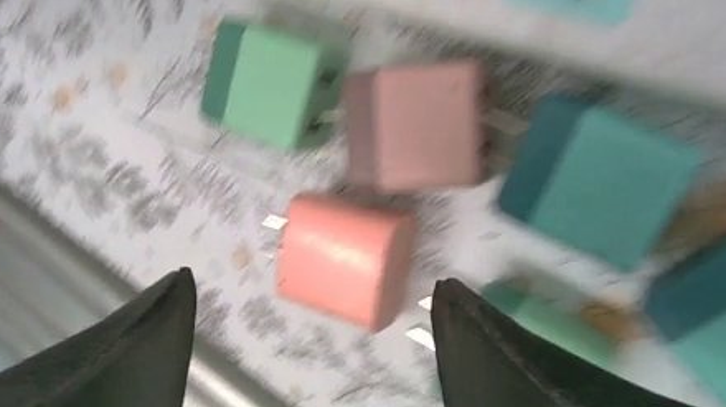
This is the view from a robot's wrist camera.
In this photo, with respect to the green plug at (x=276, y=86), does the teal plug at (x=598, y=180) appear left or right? right
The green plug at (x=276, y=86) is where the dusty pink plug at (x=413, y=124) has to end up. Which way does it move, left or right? left
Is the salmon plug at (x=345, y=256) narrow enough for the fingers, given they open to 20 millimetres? No.
